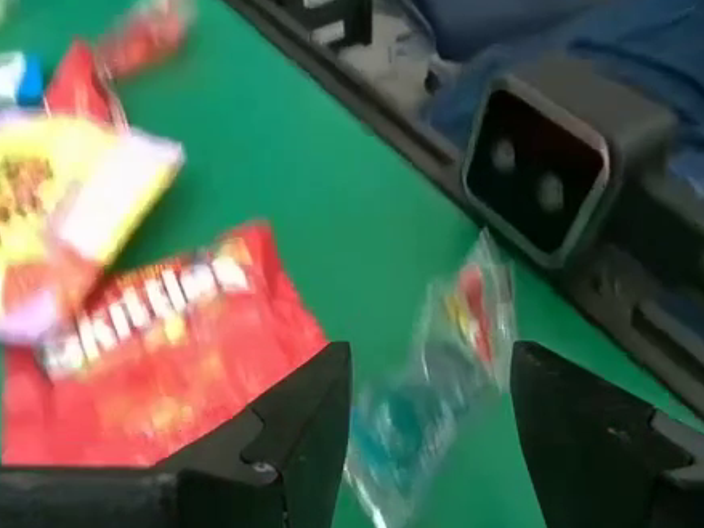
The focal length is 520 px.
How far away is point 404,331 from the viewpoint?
5.89 inches

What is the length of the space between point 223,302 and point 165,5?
0.174 meters

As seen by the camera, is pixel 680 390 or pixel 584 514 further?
pixel 680 390

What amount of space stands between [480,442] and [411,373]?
24mm

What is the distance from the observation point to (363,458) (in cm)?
12.5

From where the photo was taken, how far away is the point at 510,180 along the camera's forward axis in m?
0.148

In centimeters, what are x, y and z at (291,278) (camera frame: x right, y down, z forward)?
(-1.9, 0.5, 16.3)

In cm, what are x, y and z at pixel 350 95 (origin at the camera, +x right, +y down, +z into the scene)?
(-0.1, -7.2, 22.4)

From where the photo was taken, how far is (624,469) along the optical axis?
6.1 centimetres

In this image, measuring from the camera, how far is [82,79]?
0.668ft

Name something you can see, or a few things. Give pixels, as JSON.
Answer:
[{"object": "small clear bag", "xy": [408, 424]}]

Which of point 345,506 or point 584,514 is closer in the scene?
point 584,514

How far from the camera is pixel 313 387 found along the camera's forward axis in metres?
0.081

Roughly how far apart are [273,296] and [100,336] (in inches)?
1.87

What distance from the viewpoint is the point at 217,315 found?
0.141 metres

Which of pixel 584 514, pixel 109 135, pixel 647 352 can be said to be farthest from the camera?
pixel 109 135

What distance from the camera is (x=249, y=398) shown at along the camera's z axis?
127 millimetres

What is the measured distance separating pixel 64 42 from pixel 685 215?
10.95 inches
